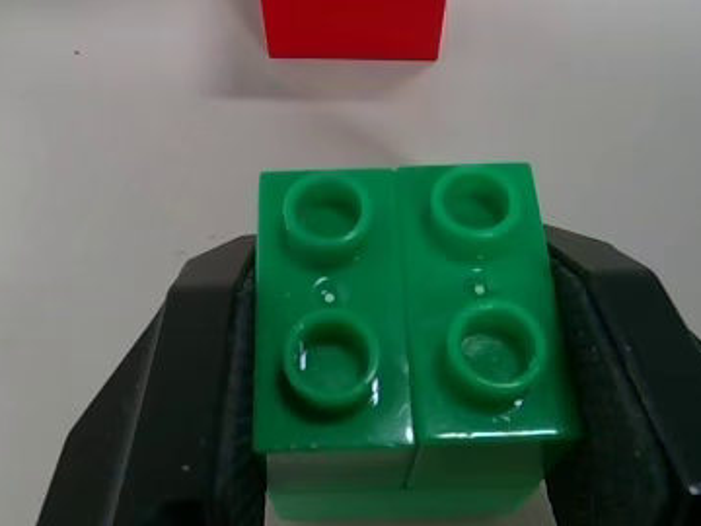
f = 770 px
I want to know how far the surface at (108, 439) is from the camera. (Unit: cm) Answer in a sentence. The surface at (108, 439) appears at a camera distance of 6.5 cm.
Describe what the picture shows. Two green toy building blocks sit side by side between the black fingers of a gripper above a pale surface, with part of a red block visible at the top.
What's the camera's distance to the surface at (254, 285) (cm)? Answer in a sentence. From where the picture was taken, the surface at (254, 285) is about 8.2 cm away.
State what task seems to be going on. The gripper seems to be picking up or placing toy building blocks.
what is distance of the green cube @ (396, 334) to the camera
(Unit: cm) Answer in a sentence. The estimated depth of the green cube @ (396, 334) from the camera is 7.8 cm.
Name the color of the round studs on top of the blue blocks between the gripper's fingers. Green; the blocks are green, not blue.
